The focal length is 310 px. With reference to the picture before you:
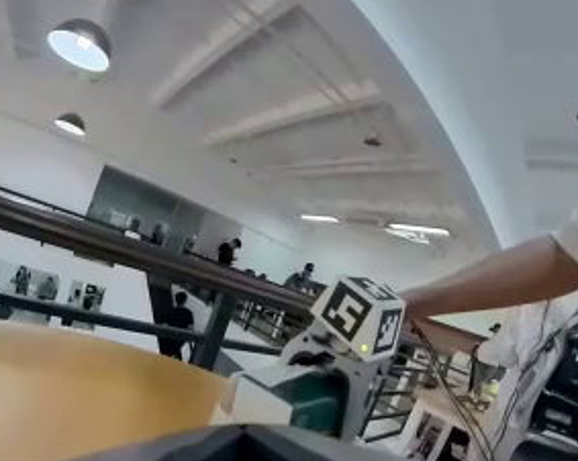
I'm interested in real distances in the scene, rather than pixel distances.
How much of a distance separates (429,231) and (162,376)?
5.082 metres

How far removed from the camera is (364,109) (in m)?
3.438

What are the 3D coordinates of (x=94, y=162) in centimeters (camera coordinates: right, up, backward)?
(-318.8, 125.3, -456.7)

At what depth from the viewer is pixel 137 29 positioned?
3.123 metres

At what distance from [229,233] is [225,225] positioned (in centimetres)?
18.3

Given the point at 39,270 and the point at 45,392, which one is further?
the point at 39,270

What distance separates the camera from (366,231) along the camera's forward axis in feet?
19.254

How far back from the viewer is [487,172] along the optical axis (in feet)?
6.818

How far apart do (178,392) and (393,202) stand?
202.39 inches

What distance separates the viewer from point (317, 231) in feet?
20.552

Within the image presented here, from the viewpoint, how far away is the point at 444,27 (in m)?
1.599

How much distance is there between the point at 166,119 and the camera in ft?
17.260

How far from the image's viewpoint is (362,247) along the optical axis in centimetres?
579.0

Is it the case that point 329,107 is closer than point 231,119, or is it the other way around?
point 329,107

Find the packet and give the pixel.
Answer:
(286, 394)

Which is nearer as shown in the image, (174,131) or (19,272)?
(19,272)

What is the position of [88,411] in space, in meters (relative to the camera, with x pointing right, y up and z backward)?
(-0.273, -0.246, -0.323)

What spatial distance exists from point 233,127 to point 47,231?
4826 millimetres
